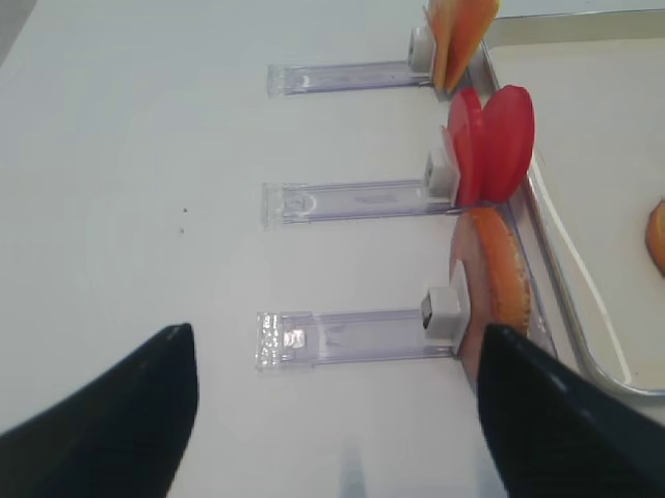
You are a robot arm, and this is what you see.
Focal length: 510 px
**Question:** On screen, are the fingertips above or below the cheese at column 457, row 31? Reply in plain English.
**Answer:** In the picture, the fingertips are below the cheese at column 457, row 31.

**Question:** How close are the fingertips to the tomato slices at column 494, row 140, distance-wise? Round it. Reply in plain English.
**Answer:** Straight-line range from the fingertips to the tomato slices at column 494, row 140: 26 cm.

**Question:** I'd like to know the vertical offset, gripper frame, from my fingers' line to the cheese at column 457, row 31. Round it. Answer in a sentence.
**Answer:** Measured in the wrist cam image, the cheese at column 457, row 31's vertical distance from the end effector's aim line is 7 cm up.

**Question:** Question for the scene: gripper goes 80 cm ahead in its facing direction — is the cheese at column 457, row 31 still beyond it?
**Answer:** Nope

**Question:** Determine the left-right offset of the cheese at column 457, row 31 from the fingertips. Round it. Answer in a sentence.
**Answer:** The side offset from the fingertips to the cheese at column 457, row 31 works out to 11 cm to the right.

